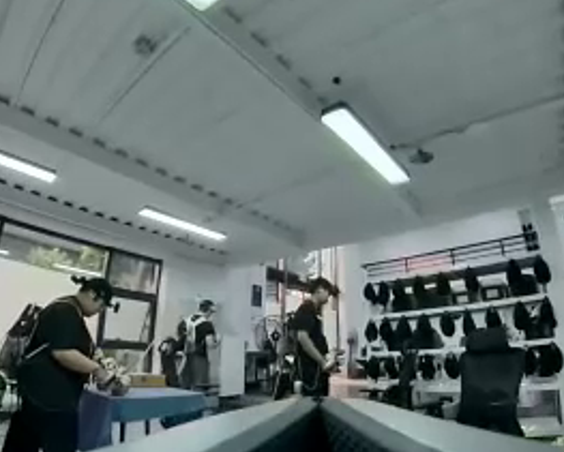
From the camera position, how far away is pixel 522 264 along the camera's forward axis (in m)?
2.683

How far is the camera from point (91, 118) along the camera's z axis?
2.622 meters

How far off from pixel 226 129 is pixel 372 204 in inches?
89.31

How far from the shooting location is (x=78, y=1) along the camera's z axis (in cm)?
158.8

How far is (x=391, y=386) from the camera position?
9.642ft

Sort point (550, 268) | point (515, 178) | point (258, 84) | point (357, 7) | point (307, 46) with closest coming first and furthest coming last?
point (357, 7) → point (307, 46) → point (258, 84) → point (550, 268) → point (515, 178)

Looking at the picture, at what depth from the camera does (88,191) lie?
3.833m

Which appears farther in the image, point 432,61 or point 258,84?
point 258,84

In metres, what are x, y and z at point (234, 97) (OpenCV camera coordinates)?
(-0.374, -0.998, 2.440)

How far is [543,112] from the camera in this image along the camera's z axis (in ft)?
7.458

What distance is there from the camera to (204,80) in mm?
2266

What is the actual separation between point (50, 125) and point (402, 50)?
295.8 cm

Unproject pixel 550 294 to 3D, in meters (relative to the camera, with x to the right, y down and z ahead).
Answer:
(2.703, 0.680, 2.608)

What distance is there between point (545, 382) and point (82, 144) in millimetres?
4924

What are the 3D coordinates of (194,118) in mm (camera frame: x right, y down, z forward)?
(-751, -910, 2676)

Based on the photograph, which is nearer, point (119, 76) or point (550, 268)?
point (119, 76)

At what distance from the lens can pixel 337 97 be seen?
2.410 metres

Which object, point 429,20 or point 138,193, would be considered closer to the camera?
point 429,20

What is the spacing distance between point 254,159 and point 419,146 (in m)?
1.614

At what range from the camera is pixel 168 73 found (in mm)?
2199

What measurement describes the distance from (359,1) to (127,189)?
10.764 ft

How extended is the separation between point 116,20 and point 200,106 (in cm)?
92.1

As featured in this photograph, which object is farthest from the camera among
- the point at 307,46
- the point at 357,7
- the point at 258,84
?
the point at 258,84
